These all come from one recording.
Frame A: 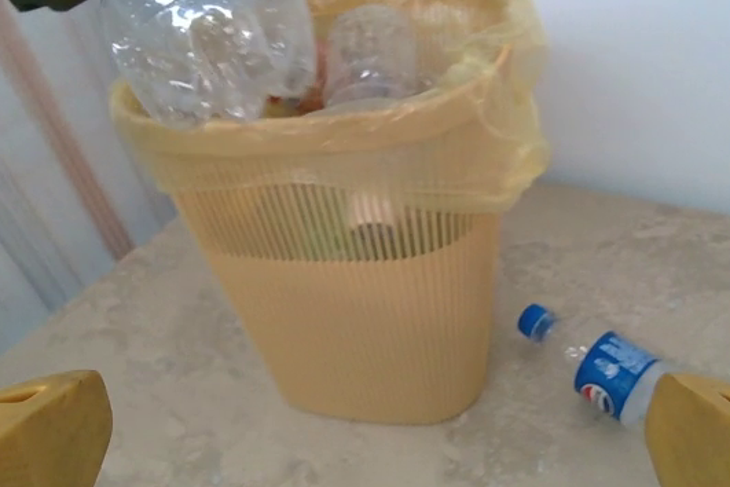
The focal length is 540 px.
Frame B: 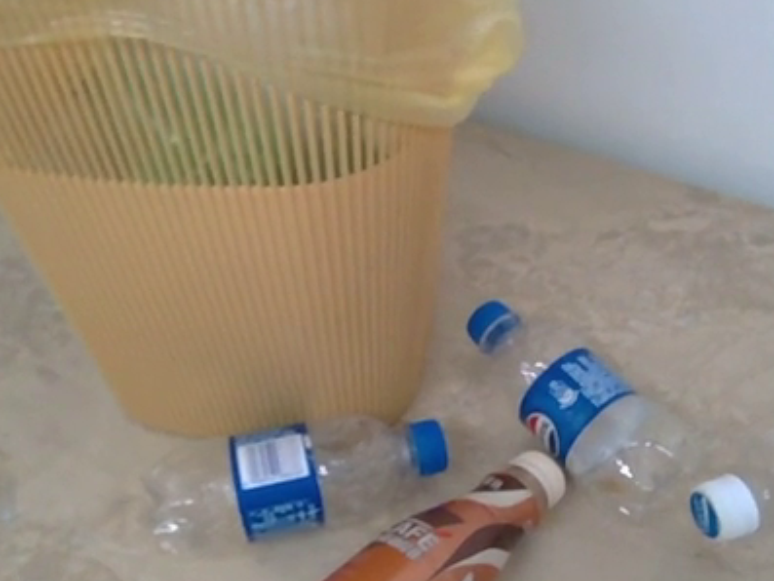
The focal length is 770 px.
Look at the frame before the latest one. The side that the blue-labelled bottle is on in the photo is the left.
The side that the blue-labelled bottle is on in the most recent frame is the right.
